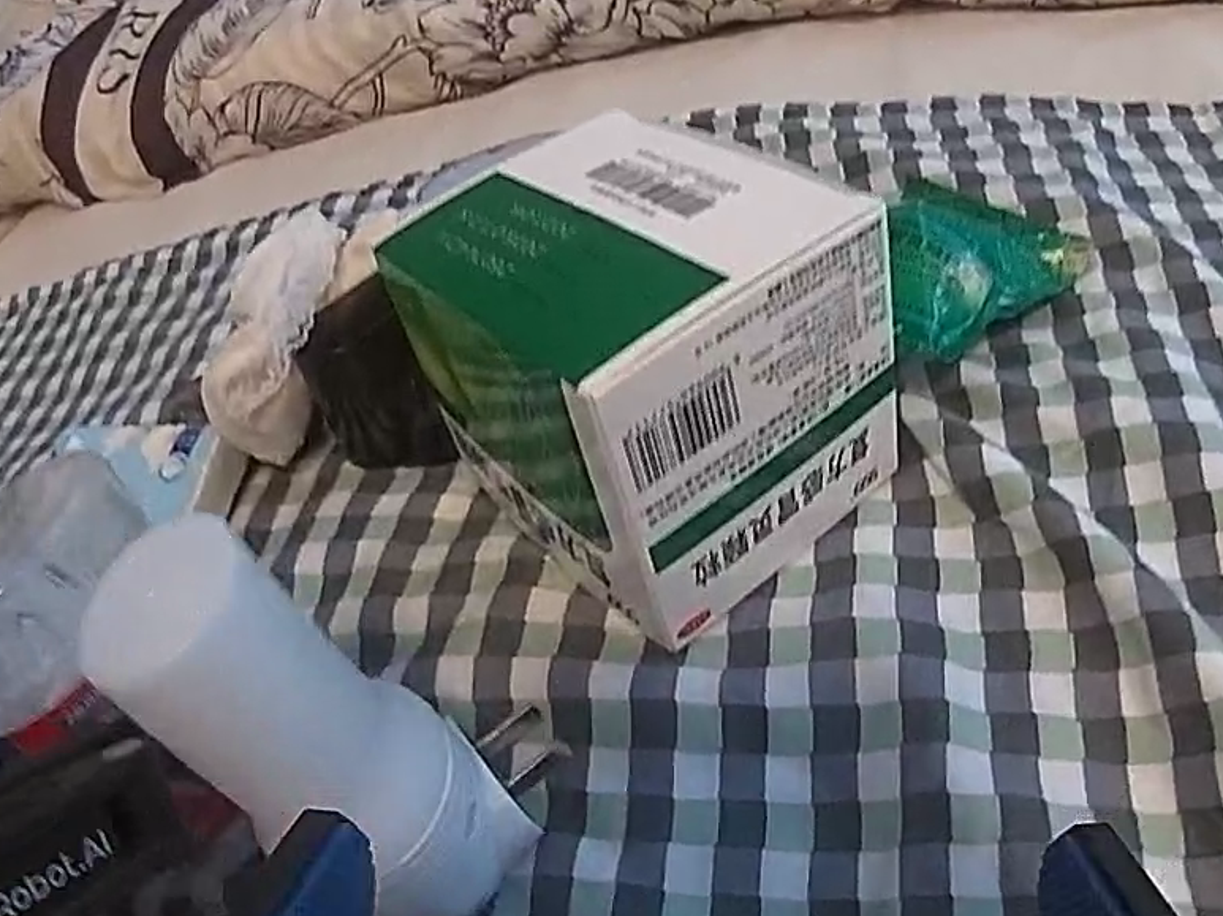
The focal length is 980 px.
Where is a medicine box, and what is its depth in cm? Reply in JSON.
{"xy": [649, 356], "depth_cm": 16.3}
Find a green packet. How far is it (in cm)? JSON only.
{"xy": [965, 261], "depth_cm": 25.0}
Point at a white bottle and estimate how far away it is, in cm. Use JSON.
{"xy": [301, 704], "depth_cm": 13.5}
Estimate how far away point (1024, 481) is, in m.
0.22
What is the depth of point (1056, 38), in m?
0.38
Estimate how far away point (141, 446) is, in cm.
26.6
